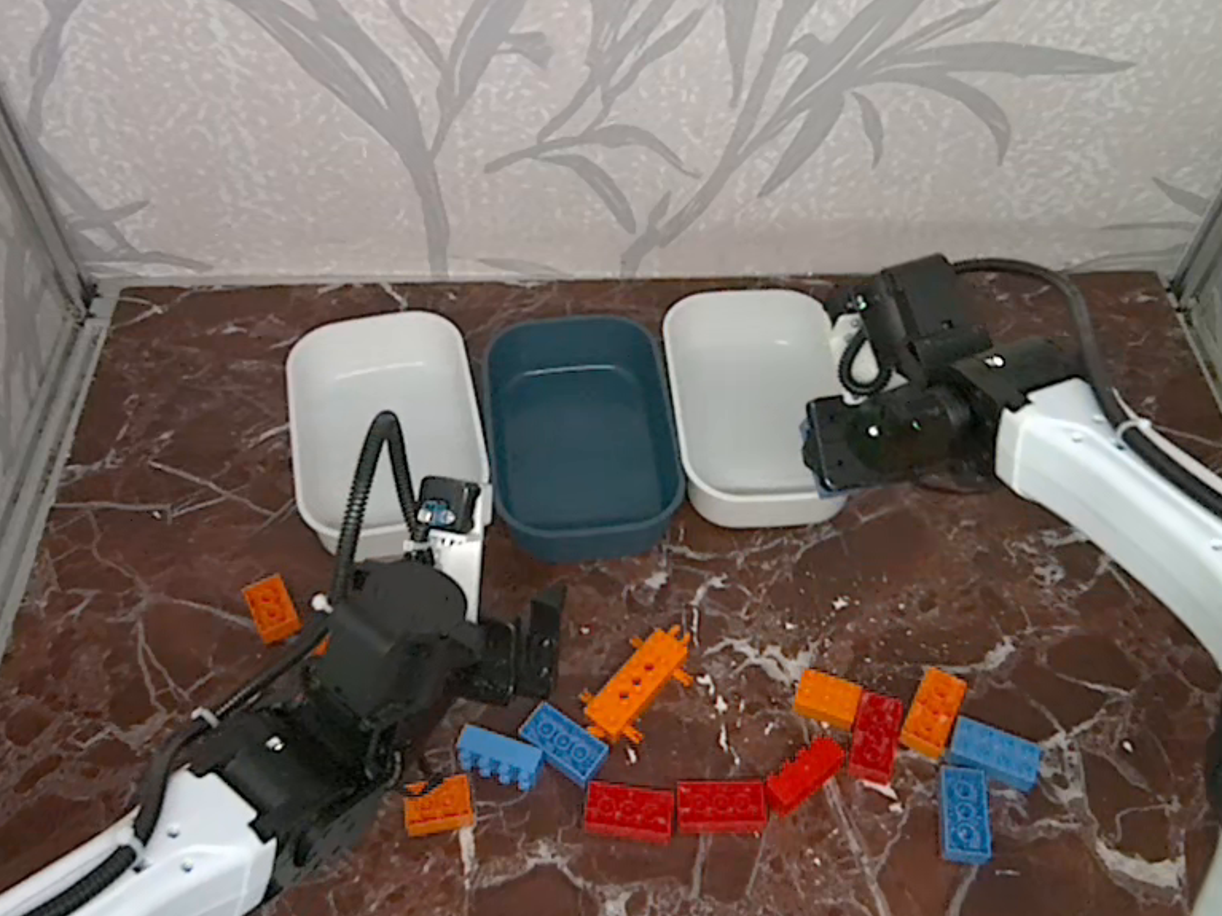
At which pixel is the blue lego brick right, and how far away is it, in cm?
(982, 749), 89.0 cm
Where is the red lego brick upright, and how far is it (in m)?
(878, 722), 0.913 m
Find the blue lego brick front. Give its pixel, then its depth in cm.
(966, 813), 86.3 cm
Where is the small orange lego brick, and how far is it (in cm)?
(265, 599), 97.4 cm
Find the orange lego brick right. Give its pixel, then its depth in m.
(931, 720), 0.918 m
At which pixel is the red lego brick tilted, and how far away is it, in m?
(795, 781), 0.876 m
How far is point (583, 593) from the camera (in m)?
1.00
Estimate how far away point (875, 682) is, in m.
0.95
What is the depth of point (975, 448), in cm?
66.3
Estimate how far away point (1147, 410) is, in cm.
113.5
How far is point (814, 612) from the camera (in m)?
0.99
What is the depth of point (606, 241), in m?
1.24
